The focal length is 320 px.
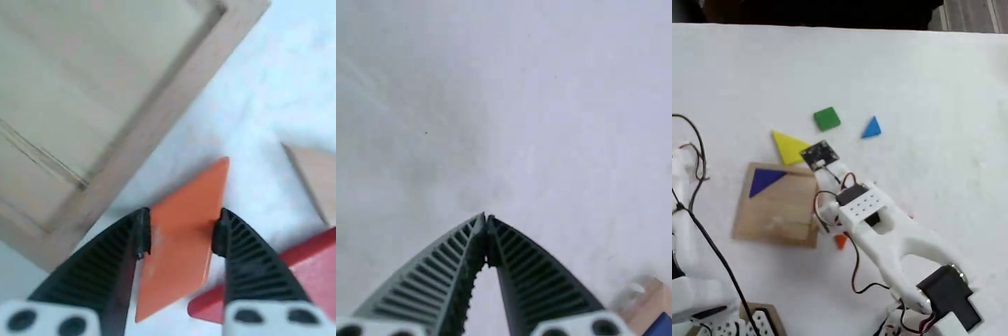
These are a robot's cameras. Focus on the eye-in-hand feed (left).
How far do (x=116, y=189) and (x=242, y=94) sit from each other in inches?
2.44

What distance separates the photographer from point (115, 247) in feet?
0.341

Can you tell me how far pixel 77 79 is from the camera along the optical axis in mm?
119

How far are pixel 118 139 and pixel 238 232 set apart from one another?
0.057m

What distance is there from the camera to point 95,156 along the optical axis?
12.7cm

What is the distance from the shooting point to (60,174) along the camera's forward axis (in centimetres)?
12.9

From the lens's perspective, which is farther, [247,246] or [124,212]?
[124,212]

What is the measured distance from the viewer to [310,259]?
0.440ft

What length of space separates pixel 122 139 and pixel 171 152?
0.020m

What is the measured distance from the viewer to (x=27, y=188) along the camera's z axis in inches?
5.17

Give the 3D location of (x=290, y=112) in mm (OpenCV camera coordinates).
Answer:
(46, -21, 121)

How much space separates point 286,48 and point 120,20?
0.197 feet

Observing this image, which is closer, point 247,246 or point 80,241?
point 247,246

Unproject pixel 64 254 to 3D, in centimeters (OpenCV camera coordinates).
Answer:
(-4.5, 3.8, 13.9)

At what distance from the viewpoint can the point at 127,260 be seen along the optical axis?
0.104m

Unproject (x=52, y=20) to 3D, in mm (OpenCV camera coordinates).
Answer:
(-41, -53, 113)

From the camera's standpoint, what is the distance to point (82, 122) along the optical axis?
4.85 inches

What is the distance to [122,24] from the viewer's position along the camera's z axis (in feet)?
0.370
